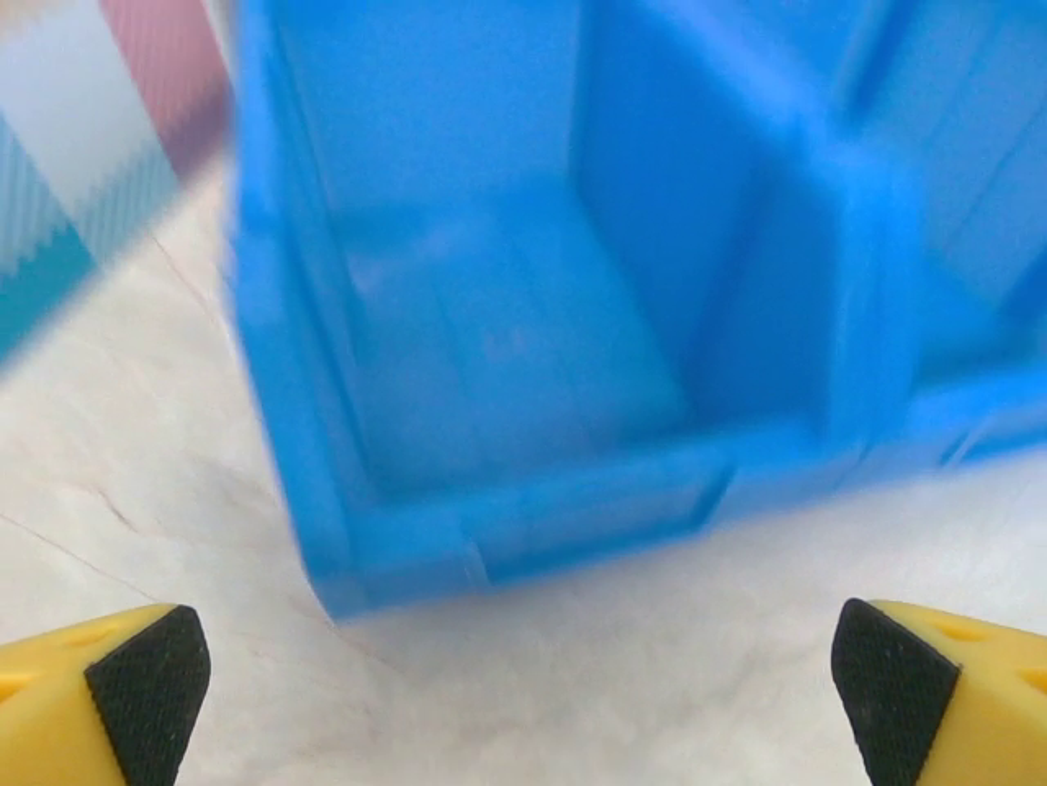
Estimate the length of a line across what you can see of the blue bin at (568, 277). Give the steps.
True size ~ 16.2 cm
Edges: (234, 308), (913, 308)
Size in the image = 913 - 234 = 679 px
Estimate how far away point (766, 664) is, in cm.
19.3
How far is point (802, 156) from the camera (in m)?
0.165
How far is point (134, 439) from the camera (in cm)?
24.3
